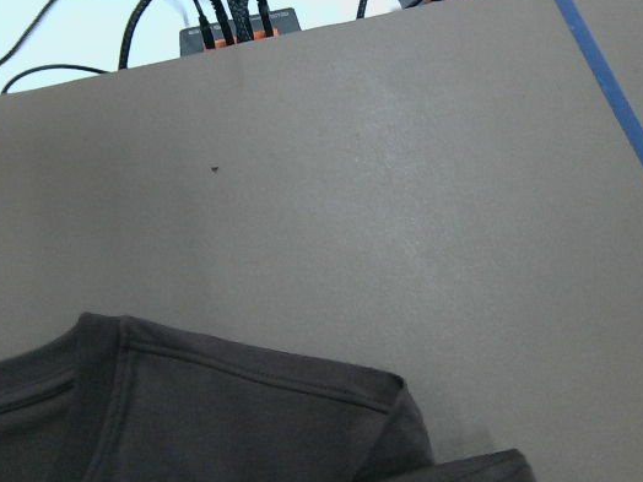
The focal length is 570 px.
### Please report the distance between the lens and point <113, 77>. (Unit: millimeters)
328 millimeters

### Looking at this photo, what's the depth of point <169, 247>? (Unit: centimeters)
28.3 centimeters

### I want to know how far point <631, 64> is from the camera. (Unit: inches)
12.3 inches

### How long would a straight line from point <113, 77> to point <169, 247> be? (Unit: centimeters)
11.7 centimeters

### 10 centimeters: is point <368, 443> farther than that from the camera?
yes

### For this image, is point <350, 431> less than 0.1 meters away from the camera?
no

